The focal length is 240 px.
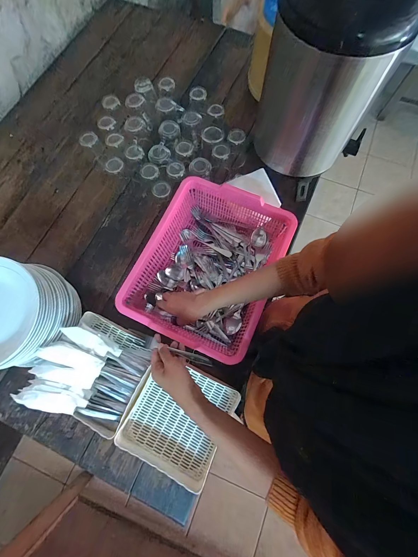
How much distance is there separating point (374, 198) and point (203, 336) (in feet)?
5.000

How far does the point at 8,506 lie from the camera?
3.590ft

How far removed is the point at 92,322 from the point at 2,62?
3.118 feet

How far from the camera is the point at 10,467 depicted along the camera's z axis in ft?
3.713

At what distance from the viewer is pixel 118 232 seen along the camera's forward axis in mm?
723

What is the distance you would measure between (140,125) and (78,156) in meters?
0.250

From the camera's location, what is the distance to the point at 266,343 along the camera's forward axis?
449mm

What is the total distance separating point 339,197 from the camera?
1.504 metres

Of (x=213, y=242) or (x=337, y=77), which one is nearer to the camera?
(x=337, y=77)

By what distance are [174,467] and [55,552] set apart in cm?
65.2

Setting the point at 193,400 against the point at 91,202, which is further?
the point at 91,202

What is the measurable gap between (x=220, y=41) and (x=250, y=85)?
0.900ft

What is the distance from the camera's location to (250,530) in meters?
1.093

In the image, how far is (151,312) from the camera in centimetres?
60.8

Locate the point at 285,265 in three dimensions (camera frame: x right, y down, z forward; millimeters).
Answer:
(129, -22, 411)

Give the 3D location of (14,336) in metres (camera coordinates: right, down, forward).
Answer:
(-0.386, 0.115, 0.485)

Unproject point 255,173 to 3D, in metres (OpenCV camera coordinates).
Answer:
(0.130, -0.295, 0.687)

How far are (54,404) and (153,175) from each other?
60.6 cm

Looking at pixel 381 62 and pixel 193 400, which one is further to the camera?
pixel 381 62

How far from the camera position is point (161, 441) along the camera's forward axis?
0.578m

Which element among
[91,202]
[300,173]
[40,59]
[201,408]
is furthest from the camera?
[40,59]

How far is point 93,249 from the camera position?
70.1cm

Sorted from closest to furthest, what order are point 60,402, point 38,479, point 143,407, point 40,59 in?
1. point 60,402
2. point 143,407
3. point 40,59
4. point 38,479
